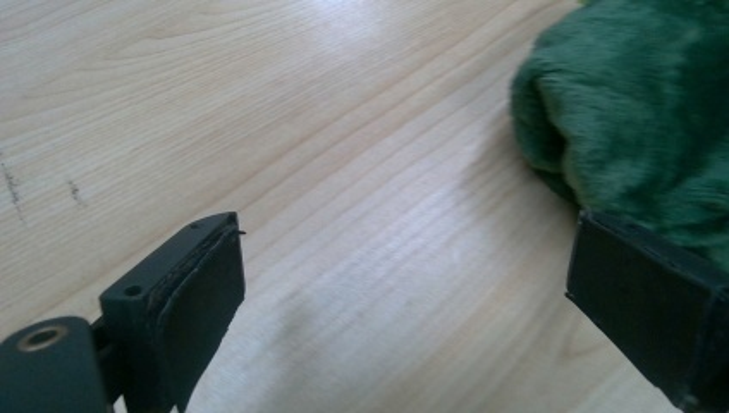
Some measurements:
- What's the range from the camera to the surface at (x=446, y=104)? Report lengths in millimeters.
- About 176mm
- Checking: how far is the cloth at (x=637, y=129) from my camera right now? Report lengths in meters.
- About 0.121m
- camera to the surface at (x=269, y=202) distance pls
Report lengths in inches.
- About 6.1in
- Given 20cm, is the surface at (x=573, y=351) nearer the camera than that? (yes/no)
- Yes
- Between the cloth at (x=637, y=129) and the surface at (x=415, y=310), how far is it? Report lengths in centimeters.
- About 9.6cm
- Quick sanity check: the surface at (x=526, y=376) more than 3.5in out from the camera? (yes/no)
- Yes
